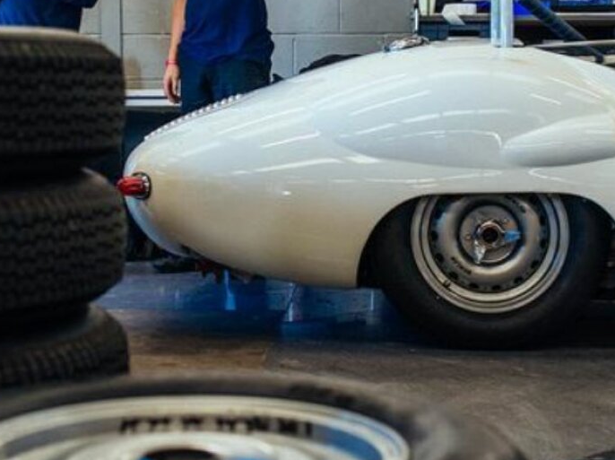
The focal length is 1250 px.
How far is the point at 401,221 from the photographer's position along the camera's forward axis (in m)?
3.88

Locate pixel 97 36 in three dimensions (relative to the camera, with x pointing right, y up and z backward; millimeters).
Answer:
(-1360, 1252, -7987)

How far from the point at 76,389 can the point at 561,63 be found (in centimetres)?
283

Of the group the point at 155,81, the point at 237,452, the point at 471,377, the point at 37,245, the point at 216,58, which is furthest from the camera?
the point at 155,81

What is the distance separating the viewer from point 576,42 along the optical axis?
458 cm

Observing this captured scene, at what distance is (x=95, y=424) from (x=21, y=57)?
0.52 metres

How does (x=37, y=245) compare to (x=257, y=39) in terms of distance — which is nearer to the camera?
(x=37, y=245)

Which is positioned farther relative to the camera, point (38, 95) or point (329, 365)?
point (329, 365)

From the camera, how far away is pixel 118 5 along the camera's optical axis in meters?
8.03

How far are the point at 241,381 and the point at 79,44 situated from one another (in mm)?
582

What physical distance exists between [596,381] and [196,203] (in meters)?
1.33

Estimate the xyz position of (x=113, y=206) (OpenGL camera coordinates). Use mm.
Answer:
(-302, 36, -1935)

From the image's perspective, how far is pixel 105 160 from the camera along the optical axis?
226 inches

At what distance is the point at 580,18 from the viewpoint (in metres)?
7.34

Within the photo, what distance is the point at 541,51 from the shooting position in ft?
13.6

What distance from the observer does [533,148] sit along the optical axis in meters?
3.79

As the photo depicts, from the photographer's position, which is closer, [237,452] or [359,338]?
[237,452]

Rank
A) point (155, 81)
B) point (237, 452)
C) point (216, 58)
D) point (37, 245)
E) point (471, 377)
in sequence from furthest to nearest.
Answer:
1. point (155, 81)
2. point (216, 58)
3. point (471, 377)
4. point (37, 245)
5. point (237, 452)

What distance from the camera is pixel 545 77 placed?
3.92m

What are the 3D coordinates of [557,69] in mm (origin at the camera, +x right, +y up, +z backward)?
(804, 517, -4001)

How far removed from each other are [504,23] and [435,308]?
103 cm

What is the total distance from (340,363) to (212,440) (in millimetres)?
2292

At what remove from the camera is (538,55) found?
4.06m
